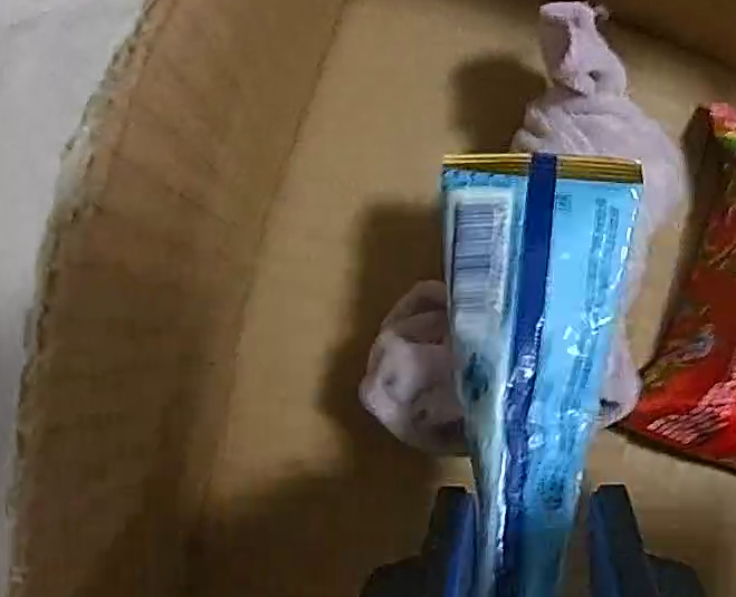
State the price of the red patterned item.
Can't tell from the photo.
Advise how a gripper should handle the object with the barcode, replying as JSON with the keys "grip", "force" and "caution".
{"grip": "hold it across its narrow end, with a jaw on each side", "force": "gentle to moderate", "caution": "avoid squeezing hard, as the packaging looks flexible and could be crushed or burst"}
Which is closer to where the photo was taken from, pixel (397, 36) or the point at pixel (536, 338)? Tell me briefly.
The point at pixel (536, 338) is the nearer one.
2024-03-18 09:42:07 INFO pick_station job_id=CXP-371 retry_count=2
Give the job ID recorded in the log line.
The job ID is CXP-371.
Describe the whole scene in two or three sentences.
A dark gripper holds a shiny blue package with a barcode and a dark blue stripe over a brown cardboard surface with a raised side. Beneath it lies a twisted pale lilac cloth-like item, and a red patterned item is at the right. A pale surface is visible beyond the cardboard at the left.
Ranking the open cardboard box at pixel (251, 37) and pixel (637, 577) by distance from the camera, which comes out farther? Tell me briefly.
The open cardboard box at pixel (251, 37) is more distant.
